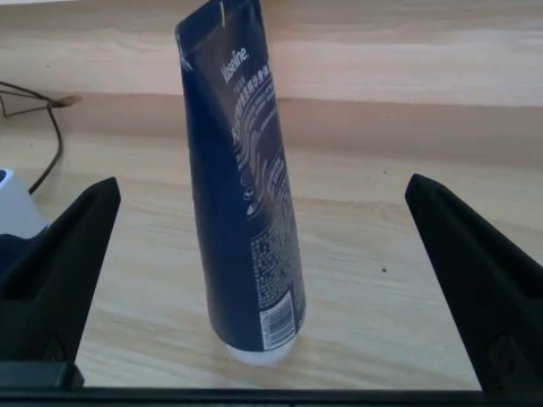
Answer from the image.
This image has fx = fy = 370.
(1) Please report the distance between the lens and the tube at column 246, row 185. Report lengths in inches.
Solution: Roughly 4.9 in.
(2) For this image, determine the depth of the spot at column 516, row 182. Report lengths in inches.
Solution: Roughly 13.1 in.
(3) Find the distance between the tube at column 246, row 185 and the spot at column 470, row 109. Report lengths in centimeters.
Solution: Roughly 39.3 cm.
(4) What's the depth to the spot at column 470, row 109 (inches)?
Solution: Roughly 16.9 in.
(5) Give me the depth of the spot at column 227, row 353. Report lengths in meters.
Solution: Roughly 0.222 m.
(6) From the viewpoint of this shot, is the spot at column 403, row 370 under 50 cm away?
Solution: Yes.
